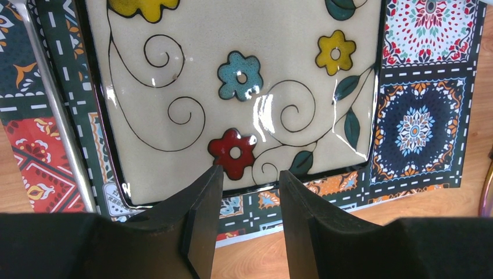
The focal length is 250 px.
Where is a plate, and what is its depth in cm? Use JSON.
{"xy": [236, 79], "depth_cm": 18.6}
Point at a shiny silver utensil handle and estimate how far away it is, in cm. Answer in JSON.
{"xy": [67, 136], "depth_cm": 16.9}
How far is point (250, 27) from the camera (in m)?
0.179
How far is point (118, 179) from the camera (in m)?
0.179
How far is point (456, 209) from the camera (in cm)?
31.4
